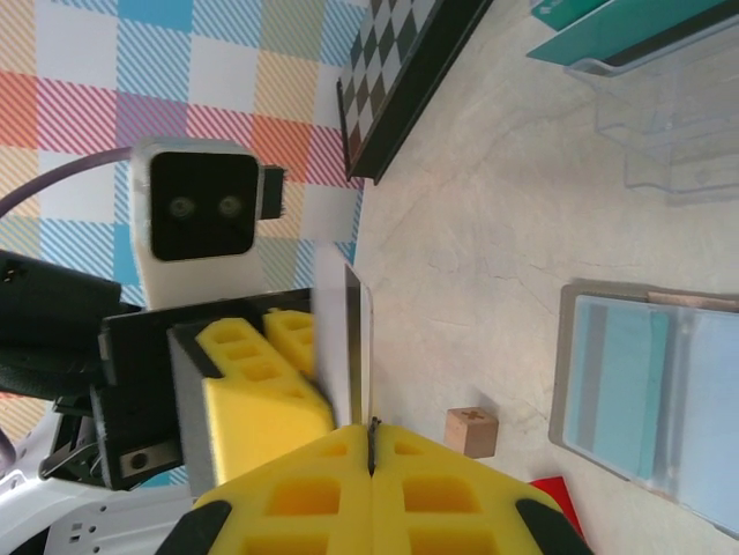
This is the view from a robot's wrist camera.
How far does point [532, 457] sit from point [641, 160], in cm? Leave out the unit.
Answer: 20.8
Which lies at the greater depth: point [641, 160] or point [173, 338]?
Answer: point [641, 160]
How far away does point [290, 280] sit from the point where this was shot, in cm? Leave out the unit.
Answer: 72.9
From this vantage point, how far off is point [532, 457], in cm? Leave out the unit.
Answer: 32.1
